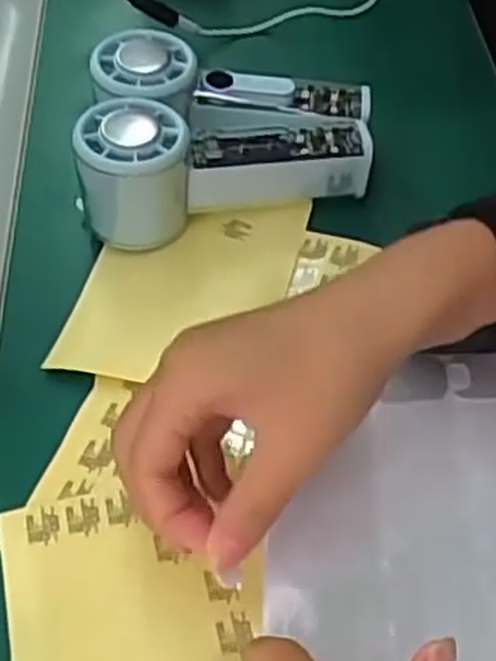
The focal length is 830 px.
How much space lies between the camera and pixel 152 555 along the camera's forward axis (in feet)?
1.121

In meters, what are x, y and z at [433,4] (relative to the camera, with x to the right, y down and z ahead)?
(0.124, -0.217, 0.574)

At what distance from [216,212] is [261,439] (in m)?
0.200

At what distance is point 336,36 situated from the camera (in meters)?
0.583

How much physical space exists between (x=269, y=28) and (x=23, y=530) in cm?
38.0

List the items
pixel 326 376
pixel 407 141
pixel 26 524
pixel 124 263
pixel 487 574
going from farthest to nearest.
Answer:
pixel 407 141, pixel 124 263, pixel 26 524, pixel 487 574, pixel 326 376

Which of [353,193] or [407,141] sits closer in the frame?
[353,193]

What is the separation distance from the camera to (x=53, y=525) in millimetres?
352

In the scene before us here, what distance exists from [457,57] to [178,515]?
0.420 meters

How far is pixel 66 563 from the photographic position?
0.342 metres

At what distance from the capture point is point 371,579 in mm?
314

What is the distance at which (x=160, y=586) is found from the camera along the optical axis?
0.335m

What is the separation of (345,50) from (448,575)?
396 millimetres

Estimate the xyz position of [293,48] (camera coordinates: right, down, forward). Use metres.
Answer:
(0.031, -0.191, 0.584)

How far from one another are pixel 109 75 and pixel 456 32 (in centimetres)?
26.0

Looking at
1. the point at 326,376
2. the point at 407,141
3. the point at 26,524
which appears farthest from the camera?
the point at 407,141

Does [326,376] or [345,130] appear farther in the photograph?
[345,130]

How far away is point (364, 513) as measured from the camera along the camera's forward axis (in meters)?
0.330

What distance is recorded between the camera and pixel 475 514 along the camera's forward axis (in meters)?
0.331

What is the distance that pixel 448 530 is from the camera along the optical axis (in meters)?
0.326

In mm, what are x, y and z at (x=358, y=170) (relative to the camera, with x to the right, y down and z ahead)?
(59, -85, 454)

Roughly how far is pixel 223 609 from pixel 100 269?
0.196 metres

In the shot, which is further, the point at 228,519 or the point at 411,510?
the point at 411,510
